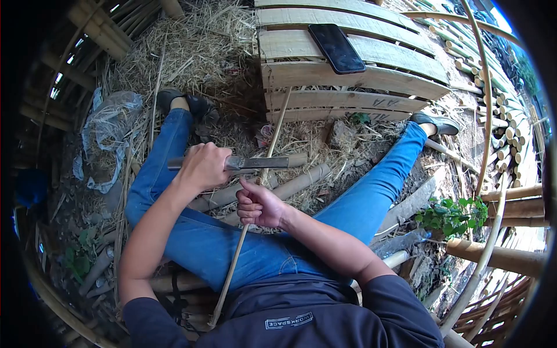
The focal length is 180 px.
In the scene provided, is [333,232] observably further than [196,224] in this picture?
No

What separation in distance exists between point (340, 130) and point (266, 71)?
1.205 feet

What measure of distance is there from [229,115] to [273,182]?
12.70 inches

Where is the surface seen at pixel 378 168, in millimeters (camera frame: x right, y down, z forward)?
(321, -37, 541)

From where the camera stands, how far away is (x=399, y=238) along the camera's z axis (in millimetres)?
566

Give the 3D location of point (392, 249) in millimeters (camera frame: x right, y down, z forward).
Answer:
(442, 283, 583)

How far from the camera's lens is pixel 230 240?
40.6cm

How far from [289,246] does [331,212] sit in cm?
14.2

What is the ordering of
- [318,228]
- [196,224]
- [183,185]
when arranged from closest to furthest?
[183,185] < [318,228] < [196,224]

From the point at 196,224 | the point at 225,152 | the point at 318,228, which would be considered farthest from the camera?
the point at 196,224

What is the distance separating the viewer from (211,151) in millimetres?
307

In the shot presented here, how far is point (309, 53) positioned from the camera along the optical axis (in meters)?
0.299

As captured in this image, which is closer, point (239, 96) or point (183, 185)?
point (183, 185)

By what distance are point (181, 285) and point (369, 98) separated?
35.43 inches

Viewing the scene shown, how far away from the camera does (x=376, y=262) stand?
0.322 metres

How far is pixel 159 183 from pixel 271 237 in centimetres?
35.7

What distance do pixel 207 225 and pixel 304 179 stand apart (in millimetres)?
330

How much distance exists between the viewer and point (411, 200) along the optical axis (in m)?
0.607

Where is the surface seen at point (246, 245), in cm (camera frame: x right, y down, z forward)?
(-9.1, 16.4, 41.7)

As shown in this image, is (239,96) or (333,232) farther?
(239,96)

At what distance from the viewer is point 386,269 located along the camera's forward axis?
30.5cm

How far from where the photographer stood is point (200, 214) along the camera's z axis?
43.4cm

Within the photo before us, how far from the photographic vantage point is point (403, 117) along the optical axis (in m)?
0.621
